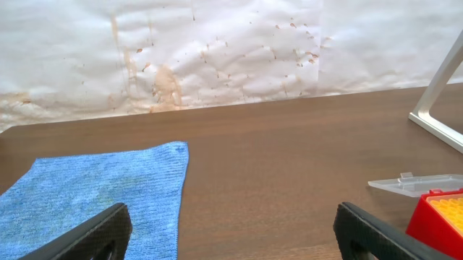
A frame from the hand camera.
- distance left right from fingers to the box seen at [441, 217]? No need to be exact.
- 0.20 metres to the right
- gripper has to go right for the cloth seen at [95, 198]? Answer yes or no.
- No
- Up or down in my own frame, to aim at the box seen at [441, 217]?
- Down
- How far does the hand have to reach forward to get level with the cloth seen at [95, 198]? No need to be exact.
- 0.19 metres
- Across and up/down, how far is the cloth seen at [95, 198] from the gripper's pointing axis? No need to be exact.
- 0.21 metres to the left / 0.18 metres down
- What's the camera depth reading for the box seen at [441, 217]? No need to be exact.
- 0.22 metres
